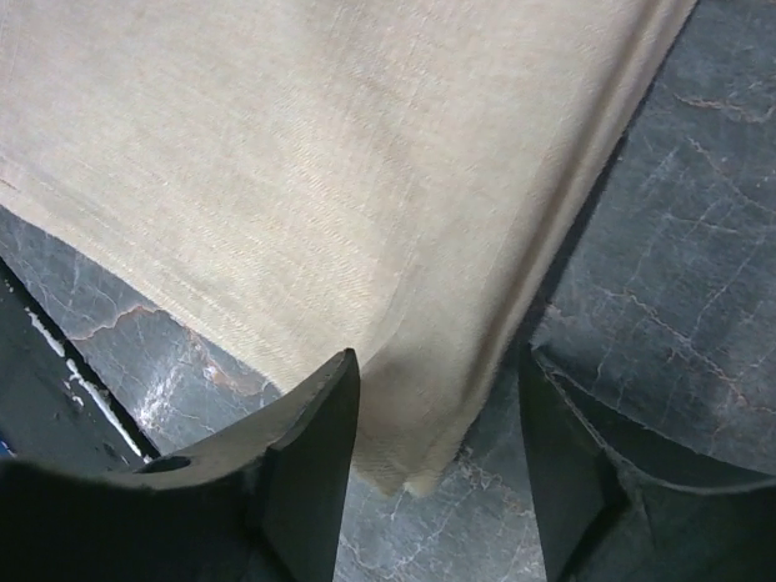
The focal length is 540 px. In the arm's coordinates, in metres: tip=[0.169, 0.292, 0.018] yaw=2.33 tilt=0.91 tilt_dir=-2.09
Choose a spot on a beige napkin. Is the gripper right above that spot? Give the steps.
Beige napkin: at (316, 161)
Going straight down, the gripper lands at: (447, 359)
Error right in the image ≈ -0.046 m
Error up in the image ≈ 0.062 m
Image right, in the arm's axes = (cos(yaw), sin(yaw)) = (cos(2.33), sin(2.33)) = (-0.688, 0.725)
Image up, in the arm's axes = (-sin(yaw), cos(yaw)) = (-0.725, -0.688)
Move = error right × image right + error up × image up = -0.046 × (-0.688, 0.725) + 0.062 × (-0.725, -0.688) = (-0.013, -0.076) m
Goal = tip + move = (0.169, 0.292) + (-0.013, -0.076) = (0.156, 0.216) m
Length of the move = √((-0.013)² + (-0.076)²) = 0.077 m
Lined up (within 0.02 m)? 0.077 ≥ 0.02, so no
